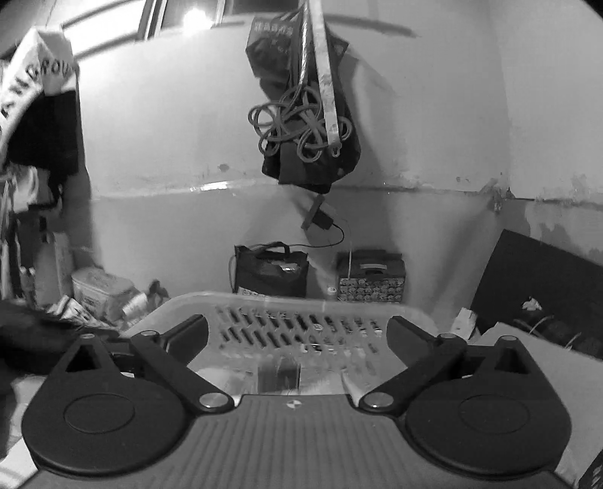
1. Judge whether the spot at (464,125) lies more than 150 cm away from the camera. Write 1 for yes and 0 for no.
0
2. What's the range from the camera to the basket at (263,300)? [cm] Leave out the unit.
30.4
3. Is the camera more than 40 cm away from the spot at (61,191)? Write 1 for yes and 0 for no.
1
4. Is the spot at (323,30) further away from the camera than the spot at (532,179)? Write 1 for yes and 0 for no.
0
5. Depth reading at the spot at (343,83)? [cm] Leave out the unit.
86.1
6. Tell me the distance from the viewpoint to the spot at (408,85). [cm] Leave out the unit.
85.9
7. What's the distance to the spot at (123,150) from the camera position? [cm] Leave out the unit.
89.4
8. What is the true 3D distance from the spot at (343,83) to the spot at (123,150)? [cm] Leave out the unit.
86.1
